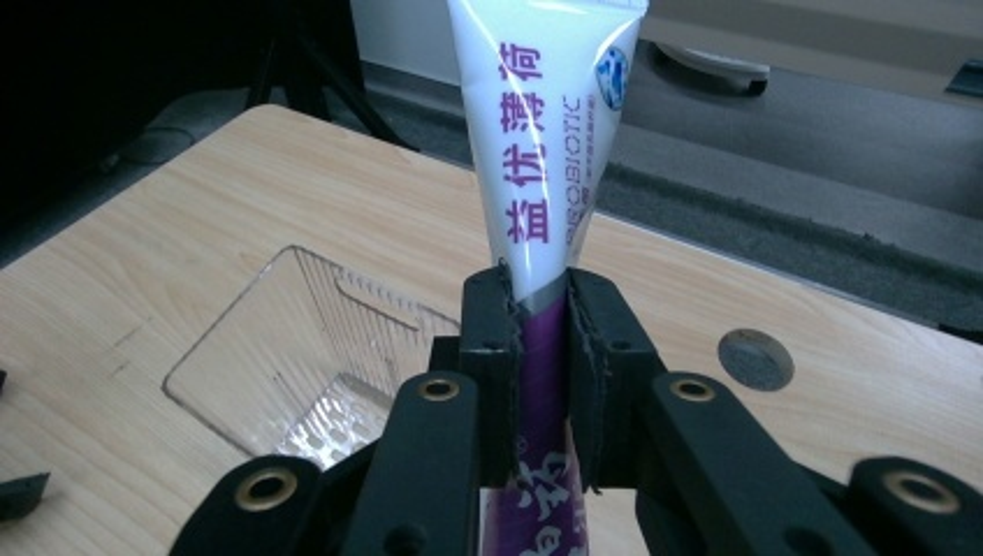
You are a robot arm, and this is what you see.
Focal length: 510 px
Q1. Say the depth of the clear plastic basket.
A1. 12.0 inches

